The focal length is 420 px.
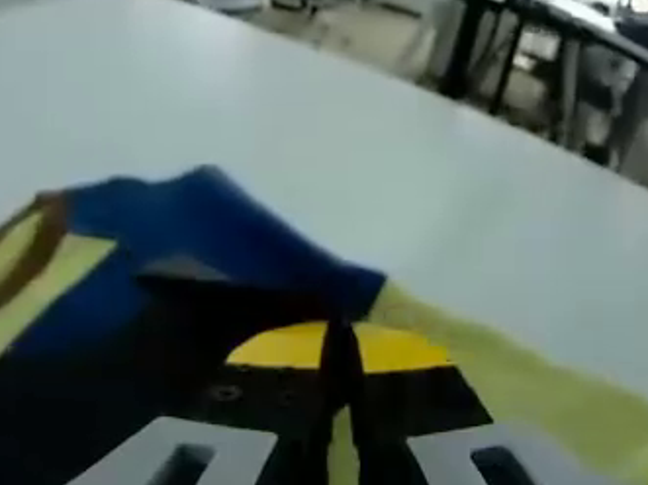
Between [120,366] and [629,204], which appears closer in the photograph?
[120,366]

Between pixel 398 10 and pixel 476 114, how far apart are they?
177.82 inches

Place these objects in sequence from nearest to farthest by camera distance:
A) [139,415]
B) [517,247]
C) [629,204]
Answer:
1. [139,415]
2. [517,247]
3. [629,204]

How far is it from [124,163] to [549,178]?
36.7cm

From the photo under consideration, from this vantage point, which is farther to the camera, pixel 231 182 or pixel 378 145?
pixel 378 145

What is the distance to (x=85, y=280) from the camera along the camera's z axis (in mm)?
194

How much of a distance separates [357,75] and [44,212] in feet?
1.25

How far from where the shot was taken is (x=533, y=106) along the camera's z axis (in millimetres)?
2226

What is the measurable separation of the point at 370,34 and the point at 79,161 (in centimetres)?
364.9

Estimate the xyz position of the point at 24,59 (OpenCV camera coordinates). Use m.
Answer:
(-0.379, -0.200, 0.382)

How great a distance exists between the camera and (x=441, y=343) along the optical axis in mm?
204

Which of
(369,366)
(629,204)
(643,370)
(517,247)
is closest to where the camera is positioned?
(369,366)

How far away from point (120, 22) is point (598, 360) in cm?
69.6

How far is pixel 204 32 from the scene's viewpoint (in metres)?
0.52

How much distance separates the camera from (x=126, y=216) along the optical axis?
23.2cm

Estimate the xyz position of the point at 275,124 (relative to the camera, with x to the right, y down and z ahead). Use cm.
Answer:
(-4.3, -10.3, 35.3)

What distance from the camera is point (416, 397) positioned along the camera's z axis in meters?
0.08

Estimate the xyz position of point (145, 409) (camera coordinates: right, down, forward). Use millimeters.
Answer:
(-73, 74, 154)

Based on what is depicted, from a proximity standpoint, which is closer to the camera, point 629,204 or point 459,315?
point 459,315

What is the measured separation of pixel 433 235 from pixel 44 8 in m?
0.76

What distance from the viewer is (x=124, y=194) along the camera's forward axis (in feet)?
0.81

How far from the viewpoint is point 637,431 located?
16.2 cm

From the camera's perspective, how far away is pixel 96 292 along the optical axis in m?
0.19
